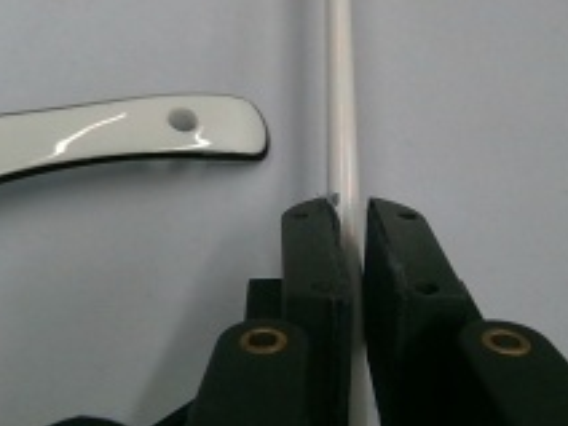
**Question:** which one closer to camera, the spot at pixel 65,314 or the spot at pixel 408,97?
**Answer:** The spot at pixel 65,314

**Question:** which one closer to camera, the spot at pixel 191,124 or the spot at pixel 247,373?
**Answer:** The spot at pixel 247,373

**Question:** what is distance between the spot at pixel 408,97 and the spot at pixel 65,314
A rough figure will do.
**Answer:** 99 mm

**Question:** Guess how far the spot at pixel 253,178 is from the lens. A rough figure will do.
**Answer:** 140 mm

